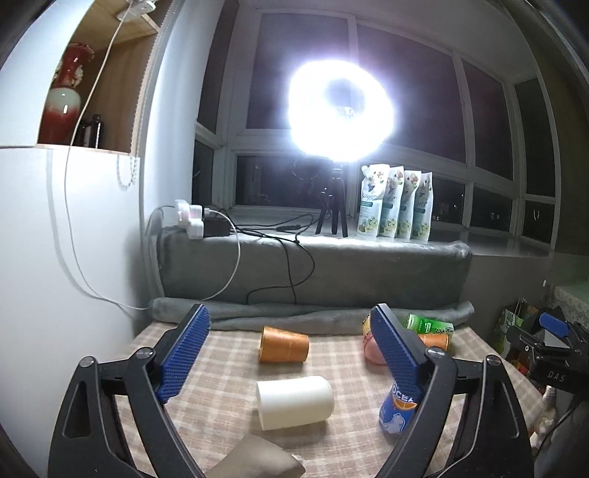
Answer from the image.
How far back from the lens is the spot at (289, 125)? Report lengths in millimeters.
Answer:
1139
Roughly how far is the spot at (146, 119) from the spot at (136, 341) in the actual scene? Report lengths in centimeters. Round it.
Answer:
52
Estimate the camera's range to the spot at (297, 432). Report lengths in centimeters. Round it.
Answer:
23
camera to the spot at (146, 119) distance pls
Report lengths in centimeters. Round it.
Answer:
42
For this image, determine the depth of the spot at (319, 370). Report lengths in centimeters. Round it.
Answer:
37
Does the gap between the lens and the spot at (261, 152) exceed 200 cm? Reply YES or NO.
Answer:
NO.
